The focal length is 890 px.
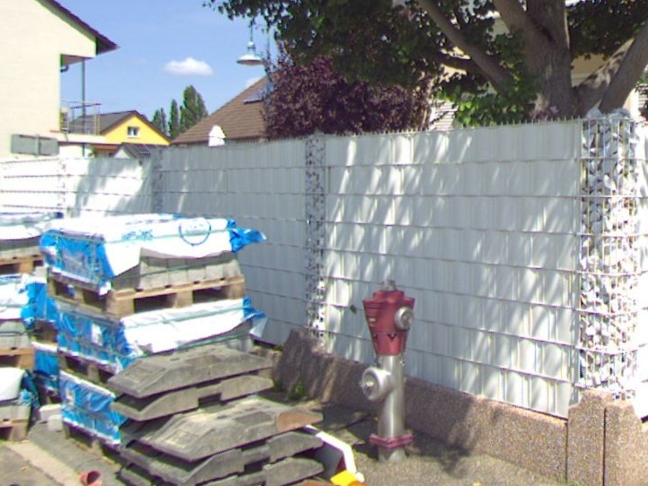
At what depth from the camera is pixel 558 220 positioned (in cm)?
491

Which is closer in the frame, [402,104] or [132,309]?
[132,309]

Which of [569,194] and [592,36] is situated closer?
[569,194]

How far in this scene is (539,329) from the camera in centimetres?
504

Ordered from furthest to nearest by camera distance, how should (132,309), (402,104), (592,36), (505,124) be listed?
(402,104) > (592,36) > (505,124) > (132,309)

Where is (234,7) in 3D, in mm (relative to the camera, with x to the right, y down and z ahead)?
(-822, -2142, 8582)

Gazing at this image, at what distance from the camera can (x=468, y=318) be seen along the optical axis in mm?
5544

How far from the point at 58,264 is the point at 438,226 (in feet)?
7.84

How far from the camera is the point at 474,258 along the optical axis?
18.0ft

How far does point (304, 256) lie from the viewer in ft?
23.1

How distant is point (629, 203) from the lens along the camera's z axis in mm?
4597

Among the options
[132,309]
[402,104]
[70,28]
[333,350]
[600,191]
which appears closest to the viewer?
[600,191]

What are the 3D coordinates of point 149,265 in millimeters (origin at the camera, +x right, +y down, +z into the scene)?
(-968, 122, 5257)

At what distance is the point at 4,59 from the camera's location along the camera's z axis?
1134 inches

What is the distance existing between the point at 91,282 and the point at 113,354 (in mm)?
425

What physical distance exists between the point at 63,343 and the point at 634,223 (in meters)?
3.76

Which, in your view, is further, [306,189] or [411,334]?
[306,189]

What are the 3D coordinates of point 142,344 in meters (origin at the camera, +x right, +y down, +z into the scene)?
(-0.99, 0.54, 5.22)

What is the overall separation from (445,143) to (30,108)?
84.8 ft

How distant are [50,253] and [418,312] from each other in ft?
7.75

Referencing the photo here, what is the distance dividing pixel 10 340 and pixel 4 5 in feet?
81.5

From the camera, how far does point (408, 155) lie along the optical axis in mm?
5991

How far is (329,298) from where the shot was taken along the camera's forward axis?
682 centimetres
